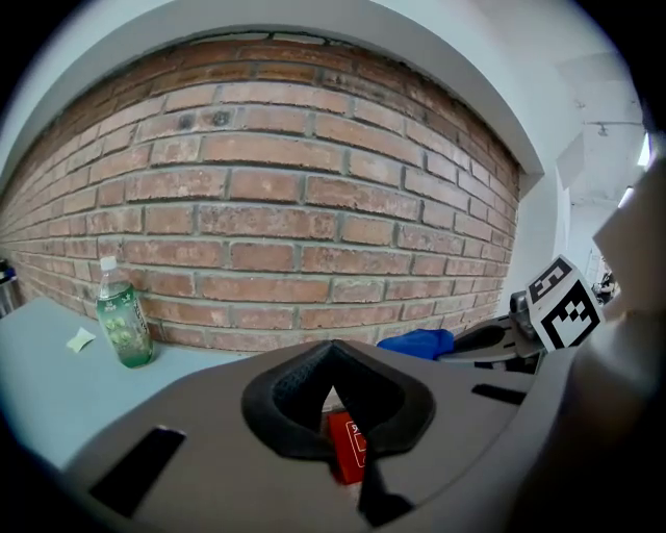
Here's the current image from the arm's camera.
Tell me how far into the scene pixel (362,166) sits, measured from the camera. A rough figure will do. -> Around 25 centimetres
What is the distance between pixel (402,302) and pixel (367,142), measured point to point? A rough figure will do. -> Around 35 centimetres
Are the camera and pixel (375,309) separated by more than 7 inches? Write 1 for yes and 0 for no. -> 1
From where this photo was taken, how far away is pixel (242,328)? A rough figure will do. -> Around 27 centimetres
